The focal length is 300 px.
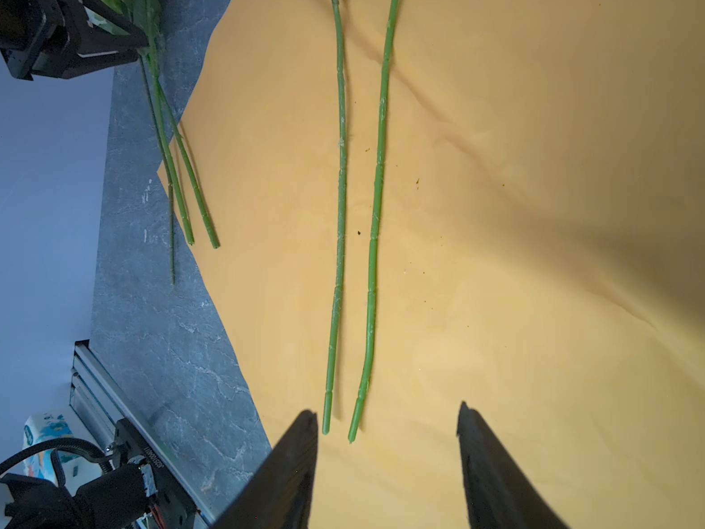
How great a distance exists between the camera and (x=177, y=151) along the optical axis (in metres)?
0.39

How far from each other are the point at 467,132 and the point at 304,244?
0.15 m

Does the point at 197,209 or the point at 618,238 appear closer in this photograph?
the point at 618,238

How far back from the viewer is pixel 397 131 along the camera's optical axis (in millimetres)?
205

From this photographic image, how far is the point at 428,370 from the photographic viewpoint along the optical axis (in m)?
0.20

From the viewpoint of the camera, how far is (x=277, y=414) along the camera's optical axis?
288 mm

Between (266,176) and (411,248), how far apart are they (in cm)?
16.3

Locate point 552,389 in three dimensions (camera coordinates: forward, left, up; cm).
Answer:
(15.4, -10.8, -6.3)

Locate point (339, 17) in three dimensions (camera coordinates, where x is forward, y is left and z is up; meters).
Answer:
(0.230, 0.009, 0.178)

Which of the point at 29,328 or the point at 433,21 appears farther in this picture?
the point at 29,328

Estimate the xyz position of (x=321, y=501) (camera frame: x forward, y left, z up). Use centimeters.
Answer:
(25.9, 2.3, -18.2)

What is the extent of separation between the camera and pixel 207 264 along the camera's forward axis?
1.163 feet

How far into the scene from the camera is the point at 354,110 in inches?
8.93

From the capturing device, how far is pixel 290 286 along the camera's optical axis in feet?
0.90

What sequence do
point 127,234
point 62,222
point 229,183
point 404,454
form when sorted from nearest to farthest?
1. point 404,454
2. point 229,183
3. point 127,234
4. point 62,222

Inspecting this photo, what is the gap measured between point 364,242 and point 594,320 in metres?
0.15

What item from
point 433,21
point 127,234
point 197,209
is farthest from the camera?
point 127,234

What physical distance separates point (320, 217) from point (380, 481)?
19.1 centimetres

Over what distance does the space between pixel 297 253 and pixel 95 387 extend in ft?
1.70

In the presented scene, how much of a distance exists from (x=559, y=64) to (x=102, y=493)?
0.57 metres

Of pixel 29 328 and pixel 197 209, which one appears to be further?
pixel 29 328

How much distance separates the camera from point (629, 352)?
133 mm

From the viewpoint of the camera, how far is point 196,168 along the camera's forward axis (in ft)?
1.19
